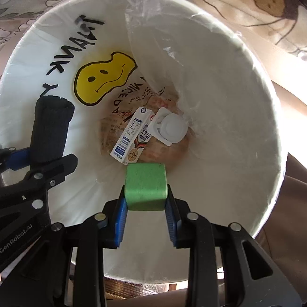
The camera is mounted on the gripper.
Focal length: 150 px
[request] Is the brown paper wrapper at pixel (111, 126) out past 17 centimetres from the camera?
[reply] yes
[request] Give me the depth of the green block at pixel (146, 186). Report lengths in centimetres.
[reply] The camera is 9.8 centimetres from the green block at pixel (146, 186).
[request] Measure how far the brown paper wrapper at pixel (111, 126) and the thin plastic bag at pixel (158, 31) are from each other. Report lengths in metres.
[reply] I get 0.263 metres.
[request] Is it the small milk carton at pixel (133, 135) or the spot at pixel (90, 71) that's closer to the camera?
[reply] Looks like the spot at pixel (90, 71).
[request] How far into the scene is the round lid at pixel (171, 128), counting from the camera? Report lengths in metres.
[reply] Depth: 0.247 metres.
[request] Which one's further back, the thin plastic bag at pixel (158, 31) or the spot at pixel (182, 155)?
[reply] Probably the spot at pixel (182, 155).
